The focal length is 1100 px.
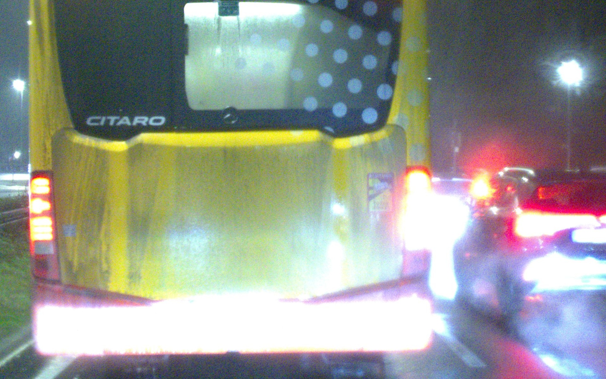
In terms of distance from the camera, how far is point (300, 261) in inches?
257

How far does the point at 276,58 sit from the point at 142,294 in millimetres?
1606

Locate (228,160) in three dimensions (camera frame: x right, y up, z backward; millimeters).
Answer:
(-441, 174, -6507)

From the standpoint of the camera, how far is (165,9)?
255 inches

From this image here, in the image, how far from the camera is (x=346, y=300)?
6559 mm

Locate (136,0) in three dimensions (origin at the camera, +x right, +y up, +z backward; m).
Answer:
(-0.98, 1.11, -6.46)

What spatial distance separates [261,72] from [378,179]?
0.95m

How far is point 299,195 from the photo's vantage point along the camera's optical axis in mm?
6555

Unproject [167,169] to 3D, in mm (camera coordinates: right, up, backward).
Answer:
(-806, 121, -6494)

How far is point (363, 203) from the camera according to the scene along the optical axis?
6.56 m

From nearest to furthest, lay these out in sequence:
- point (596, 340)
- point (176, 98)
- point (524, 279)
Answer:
1. point (176, 98)
2. point (596, 340)
3. point (524, 279)

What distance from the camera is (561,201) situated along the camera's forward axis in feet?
36.7

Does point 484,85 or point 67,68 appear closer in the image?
point 67,68

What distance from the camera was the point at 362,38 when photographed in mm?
6574

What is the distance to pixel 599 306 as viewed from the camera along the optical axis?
31.5 ft

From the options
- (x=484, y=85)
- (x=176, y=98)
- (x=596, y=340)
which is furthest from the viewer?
(x=484, y=85)

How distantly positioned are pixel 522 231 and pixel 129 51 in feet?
19.5

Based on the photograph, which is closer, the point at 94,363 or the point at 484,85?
the point at 94,363

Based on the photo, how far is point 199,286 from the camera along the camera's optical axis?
653cm

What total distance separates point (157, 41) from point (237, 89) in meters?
0.54

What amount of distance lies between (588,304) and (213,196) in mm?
4456

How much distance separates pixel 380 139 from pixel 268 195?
754 millimetres

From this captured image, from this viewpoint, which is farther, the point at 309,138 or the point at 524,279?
the point at 524,279
